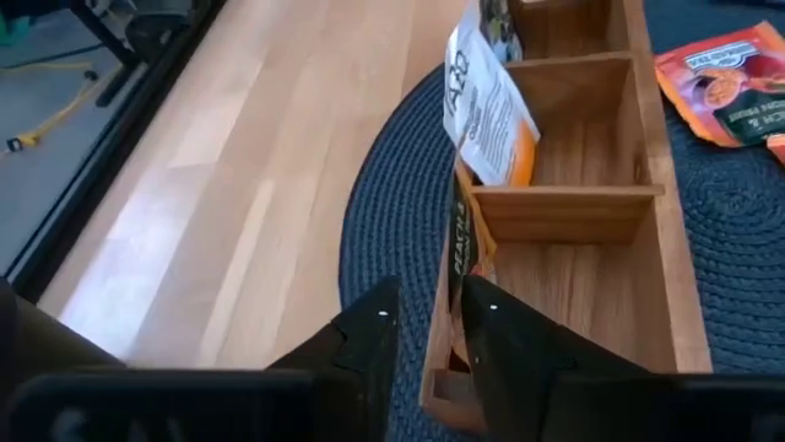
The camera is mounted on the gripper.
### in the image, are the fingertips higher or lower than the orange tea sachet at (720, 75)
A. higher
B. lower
B. lower

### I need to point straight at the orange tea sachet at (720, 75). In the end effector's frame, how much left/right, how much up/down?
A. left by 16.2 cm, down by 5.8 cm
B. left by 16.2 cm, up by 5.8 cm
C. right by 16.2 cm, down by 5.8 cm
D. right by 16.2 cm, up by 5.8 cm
D. right by 16.2 cm, up by 5.8 cm

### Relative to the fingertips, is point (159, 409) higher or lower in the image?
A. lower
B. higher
A. lower

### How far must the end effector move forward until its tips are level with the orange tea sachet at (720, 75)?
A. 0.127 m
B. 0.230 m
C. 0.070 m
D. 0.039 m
A. 0.127 m

